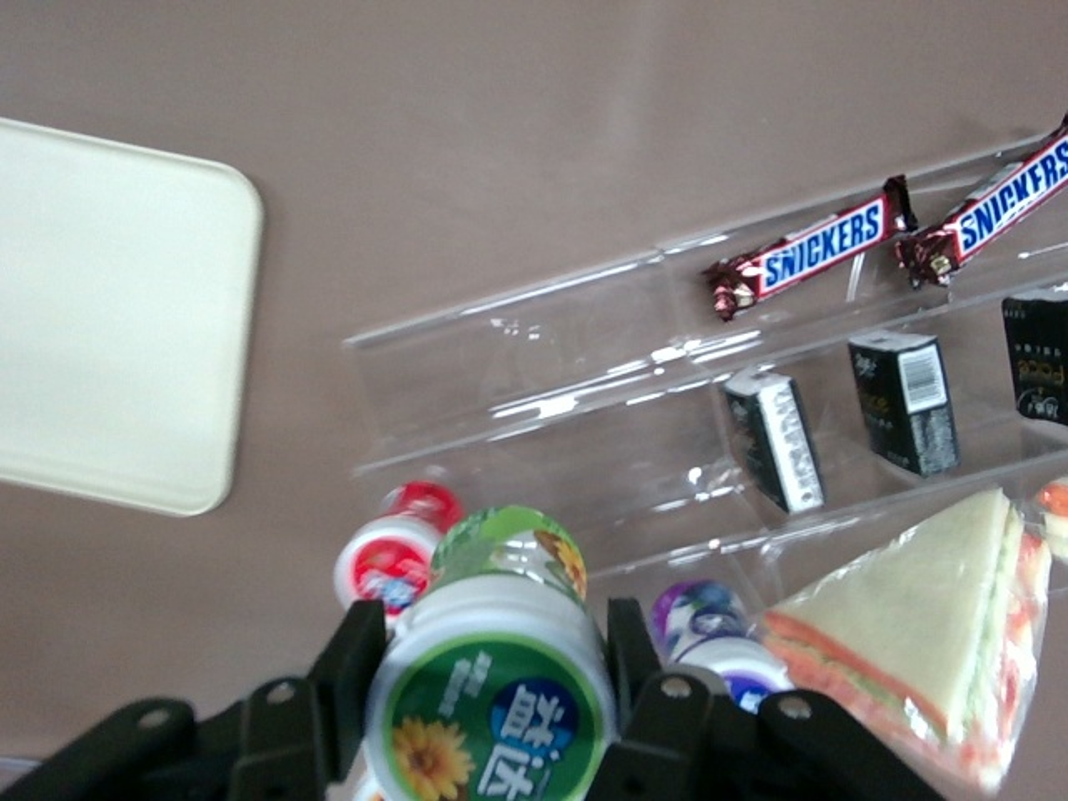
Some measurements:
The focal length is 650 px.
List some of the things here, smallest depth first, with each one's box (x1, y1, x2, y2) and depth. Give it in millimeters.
wrapped sandwich: [763, 489, 1050, 793]; 275 mm
red and white bottle: [334, 481, 464, 626]; 329 mm
small black box: [724, 370, 824, 512]; 338 mm
small black box: [848, 330, 960, 476]; 338 mm
small black box: [1001, 289, 1068, 424]; 354 mm
Snickers chocolate bar: [894, 115, 1068, 289]; 422 mm
Snickers chocolate bar: [703, 175, 916, 320]; 426 mm
white plastic tray: [0, 120, 262, 516]; 473 mm
clear plastic tray: [345, 142, 1068, 579]; 481 mm

